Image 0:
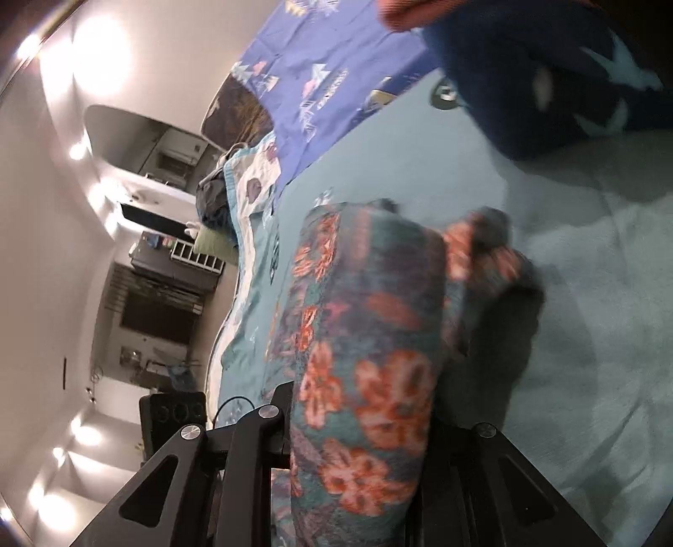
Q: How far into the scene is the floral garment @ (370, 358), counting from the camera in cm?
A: 6.3 cm.
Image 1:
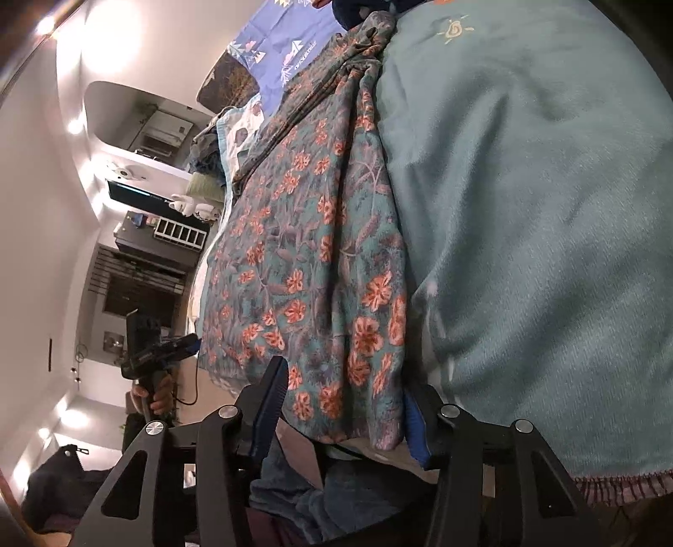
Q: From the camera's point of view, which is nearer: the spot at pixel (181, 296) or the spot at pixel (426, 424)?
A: The spot at pixel (426, 424).
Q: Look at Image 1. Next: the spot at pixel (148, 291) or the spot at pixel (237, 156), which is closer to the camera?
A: The spot at pixel (237, 156).
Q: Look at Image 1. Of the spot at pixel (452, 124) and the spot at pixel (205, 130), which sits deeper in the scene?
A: The spot at pixel (205, 130).
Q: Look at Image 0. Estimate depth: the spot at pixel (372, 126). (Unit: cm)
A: 28.8 cm.
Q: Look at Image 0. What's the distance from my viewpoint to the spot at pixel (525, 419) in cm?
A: 8.5 cm.
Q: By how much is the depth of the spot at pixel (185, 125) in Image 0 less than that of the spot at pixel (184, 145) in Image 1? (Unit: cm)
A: 170.6 cm.
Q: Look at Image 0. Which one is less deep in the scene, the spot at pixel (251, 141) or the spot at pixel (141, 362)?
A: The spot at pixel (251, 141).
